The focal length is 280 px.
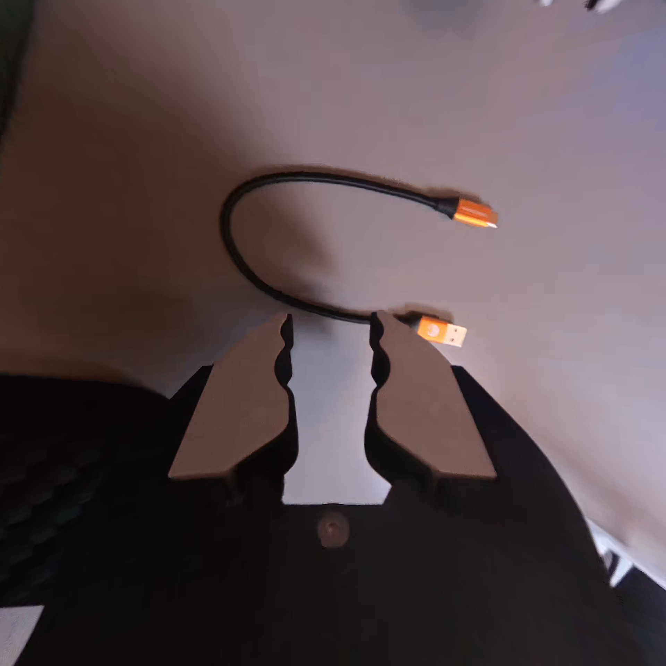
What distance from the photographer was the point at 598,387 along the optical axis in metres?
0.205

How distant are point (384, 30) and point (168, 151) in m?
0.122

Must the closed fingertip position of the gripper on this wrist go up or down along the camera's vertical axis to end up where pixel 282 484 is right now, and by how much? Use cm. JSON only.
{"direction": "down", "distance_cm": 10.4}

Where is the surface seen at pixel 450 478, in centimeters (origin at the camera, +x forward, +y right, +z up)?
(6.2, 2.6, -3.2)

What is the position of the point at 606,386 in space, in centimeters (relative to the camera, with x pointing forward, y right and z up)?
(20.7, 20.2, -4.0)

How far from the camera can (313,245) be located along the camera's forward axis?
0.155 m

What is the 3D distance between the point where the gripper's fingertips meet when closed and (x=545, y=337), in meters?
0.152

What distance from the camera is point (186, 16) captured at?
126mm

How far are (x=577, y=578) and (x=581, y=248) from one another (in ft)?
0.666

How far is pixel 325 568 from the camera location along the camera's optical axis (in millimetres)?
45

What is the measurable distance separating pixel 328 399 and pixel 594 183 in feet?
0.694

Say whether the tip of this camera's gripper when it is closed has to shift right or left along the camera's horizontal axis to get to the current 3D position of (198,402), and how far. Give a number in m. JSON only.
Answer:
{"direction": "left", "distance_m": 0.038}

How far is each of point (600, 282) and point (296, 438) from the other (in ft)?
0.752

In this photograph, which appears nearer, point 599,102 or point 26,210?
point 26,210

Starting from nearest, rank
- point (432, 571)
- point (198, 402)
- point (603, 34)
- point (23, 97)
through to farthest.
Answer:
point (432, 571) < point (198, 402) < point (23, 97) < point (603, 34)

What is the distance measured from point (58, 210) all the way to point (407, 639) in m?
0.198

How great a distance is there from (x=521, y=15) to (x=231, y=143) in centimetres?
16.7

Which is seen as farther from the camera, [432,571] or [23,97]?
[23,97]

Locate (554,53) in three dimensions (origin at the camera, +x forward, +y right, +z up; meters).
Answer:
(0.154, 0.122, 0.153)

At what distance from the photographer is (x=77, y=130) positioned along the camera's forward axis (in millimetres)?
128

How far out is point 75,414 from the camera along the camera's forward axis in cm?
13.7

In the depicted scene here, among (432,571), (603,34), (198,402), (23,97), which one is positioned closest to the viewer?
(432,571)

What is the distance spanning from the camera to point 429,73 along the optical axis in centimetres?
14.6

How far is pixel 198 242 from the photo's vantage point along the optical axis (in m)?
0.146

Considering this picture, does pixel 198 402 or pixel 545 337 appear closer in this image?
pixel 198 402

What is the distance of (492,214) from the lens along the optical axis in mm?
161

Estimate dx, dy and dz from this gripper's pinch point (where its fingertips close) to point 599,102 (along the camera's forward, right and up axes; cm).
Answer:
(1.9, 15.6, 12.6)
